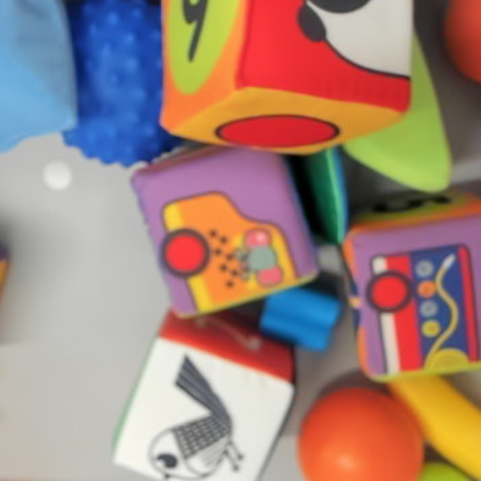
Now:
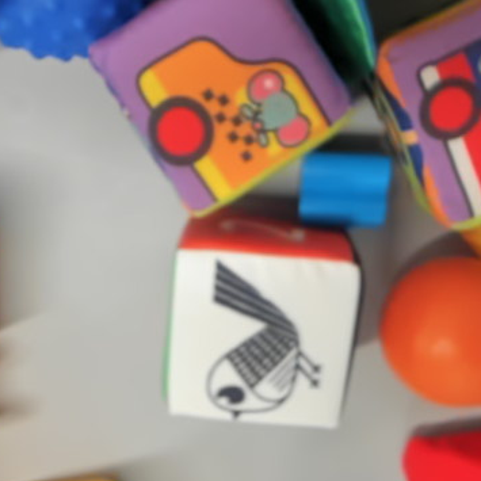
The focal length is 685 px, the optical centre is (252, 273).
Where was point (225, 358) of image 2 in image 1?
[170, 430]
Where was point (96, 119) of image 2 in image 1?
[118, 203]
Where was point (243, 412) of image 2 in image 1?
[172, 476]
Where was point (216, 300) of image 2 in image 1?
[176, 384]
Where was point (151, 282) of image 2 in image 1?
[125, 342]
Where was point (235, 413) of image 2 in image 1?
[166, 476]
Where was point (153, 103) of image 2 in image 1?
[170, 228]
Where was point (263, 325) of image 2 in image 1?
[207, 413]
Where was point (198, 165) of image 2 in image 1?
[191, 281]
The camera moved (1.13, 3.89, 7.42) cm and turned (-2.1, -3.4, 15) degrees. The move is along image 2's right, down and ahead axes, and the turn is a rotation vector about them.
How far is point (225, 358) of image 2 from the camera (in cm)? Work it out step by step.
Same point in image 1: (170, 430)
Lens distortion: small
With the camera's turn undone = (170, 430) rotated by (2.1, 3.4, -15) degrees = (251, 414)
Shift in y = 414 - 358 = 56 px
Pixels from centre = 414 - 273 = 141 px
Depth = (focal length · move down - pixels from centre · move ahead) / shift = (685 · 3.89 - 141 · 7.42) / 56 = (2664.65 - 1046.22) / 56 = 1618.43 / 56 = 28.9 cm
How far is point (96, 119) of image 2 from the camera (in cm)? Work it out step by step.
Same point in image 1: (118, 203)
Lens distortion: small
With the camera's turn undone = (118, 203) rotated by (2.1, 3.4, -15) degrees = (142, 210)
Shift in y = 210 - 119 = 91 px
Pixels from centre = 210 - 273 = -63 px
Depth = (focal length · move down - pixels from centre · move ahead) / shift = (685 · 3.89 - (-63) · 7.42) / 91 = (2664.65 - (-467.46)) / 91 = 3132.11 / 91 = 34.4 cm
